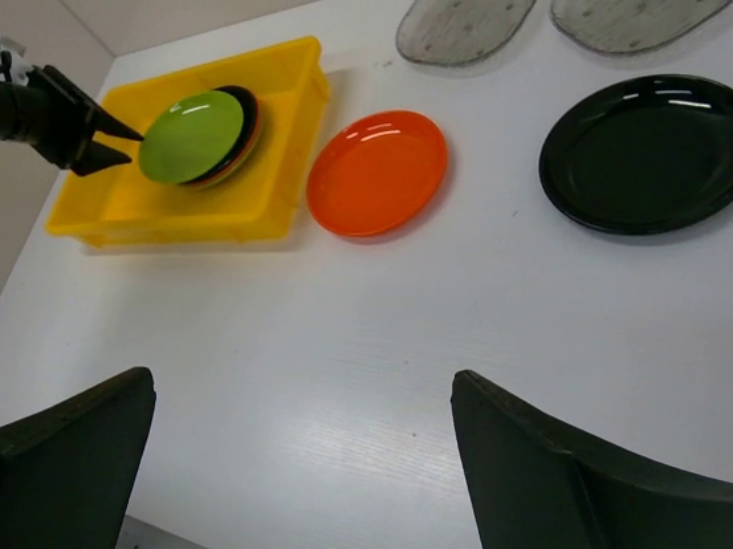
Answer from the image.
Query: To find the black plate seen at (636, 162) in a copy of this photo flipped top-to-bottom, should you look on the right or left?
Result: right
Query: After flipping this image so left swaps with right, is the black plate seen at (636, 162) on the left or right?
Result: left
